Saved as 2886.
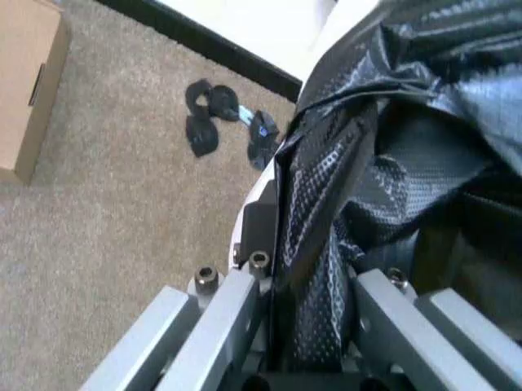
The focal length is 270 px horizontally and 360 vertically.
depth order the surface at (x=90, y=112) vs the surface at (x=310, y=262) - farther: surface at (x=90, y=112)
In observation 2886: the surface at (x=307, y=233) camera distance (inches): 3.3
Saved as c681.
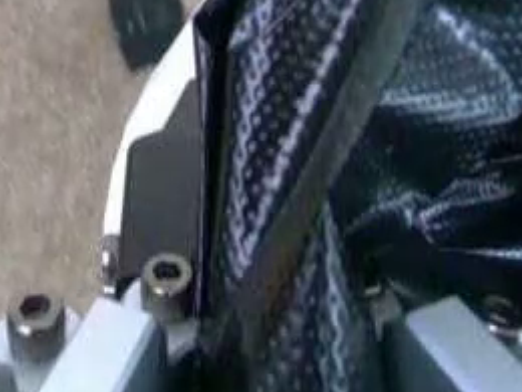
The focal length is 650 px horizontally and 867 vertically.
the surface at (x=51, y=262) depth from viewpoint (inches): 17.1
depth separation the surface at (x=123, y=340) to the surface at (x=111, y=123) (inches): 15.3
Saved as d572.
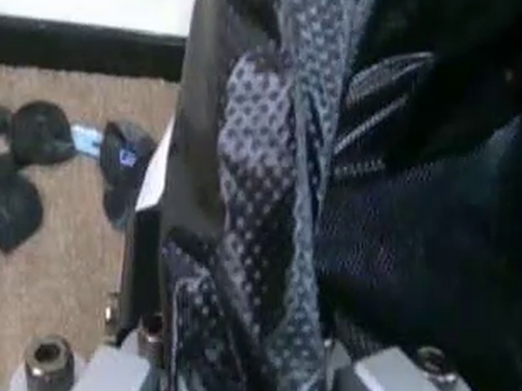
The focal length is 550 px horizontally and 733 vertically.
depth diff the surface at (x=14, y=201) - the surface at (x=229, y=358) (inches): 16.9
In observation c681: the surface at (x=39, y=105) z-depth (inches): 17.4
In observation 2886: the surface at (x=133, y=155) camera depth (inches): 17.5
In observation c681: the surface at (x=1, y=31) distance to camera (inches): 17.0
